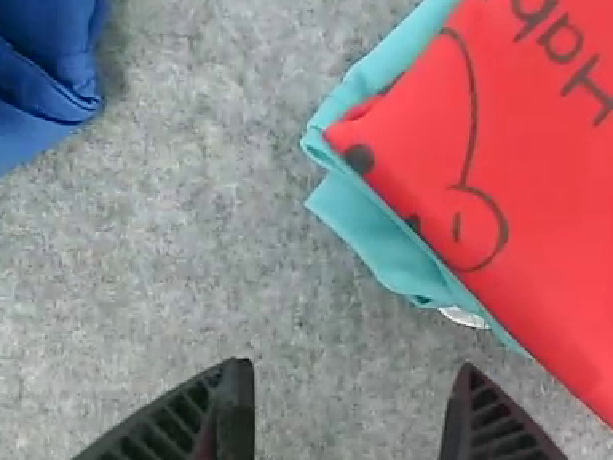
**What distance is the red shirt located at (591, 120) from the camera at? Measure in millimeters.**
224 millimeters.

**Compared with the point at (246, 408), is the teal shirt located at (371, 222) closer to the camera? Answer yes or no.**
No.

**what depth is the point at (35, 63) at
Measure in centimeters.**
22.9 centimeters.

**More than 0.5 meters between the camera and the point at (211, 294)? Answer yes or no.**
No.

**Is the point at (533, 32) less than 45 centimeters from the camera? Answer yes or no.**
Yes.

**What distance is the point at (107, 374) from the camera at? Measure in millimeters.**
251 millimeters.

